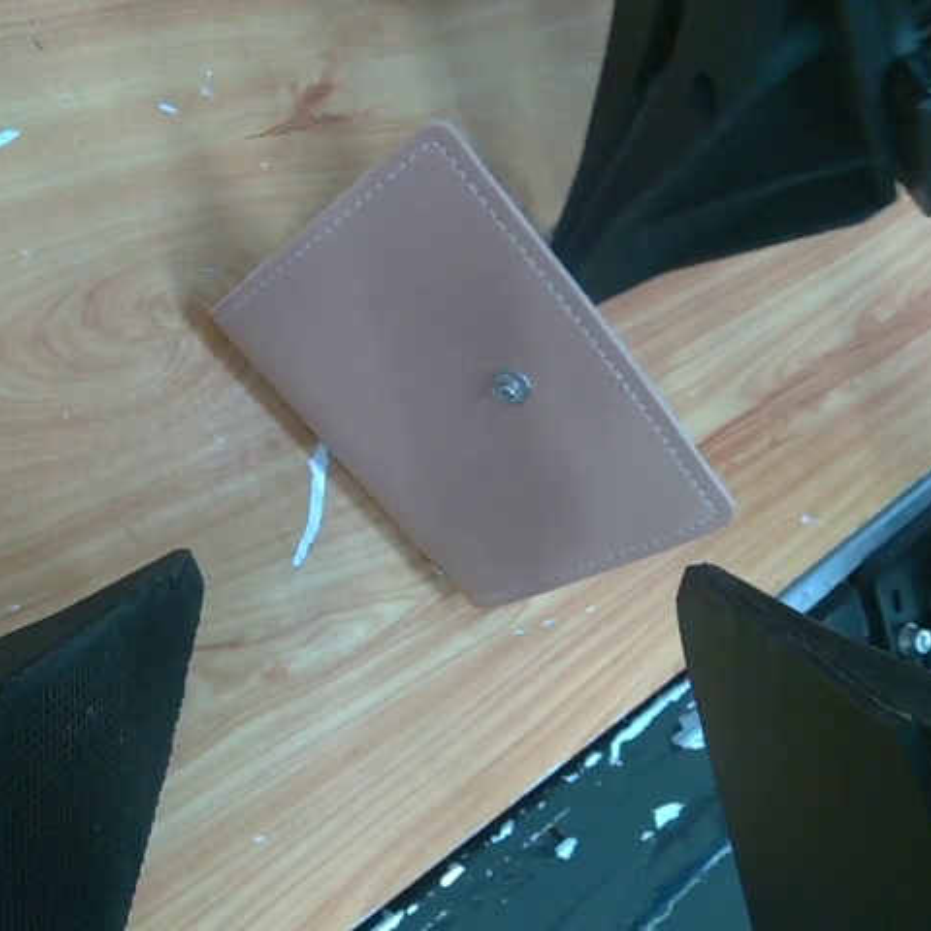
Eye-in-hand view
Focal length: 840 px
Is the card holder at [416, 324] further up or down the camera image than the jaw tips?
The card holder at [416, 324] is further up in the camera image.
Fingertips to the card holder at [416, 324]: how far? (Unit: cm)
Something like 5.8 cm.
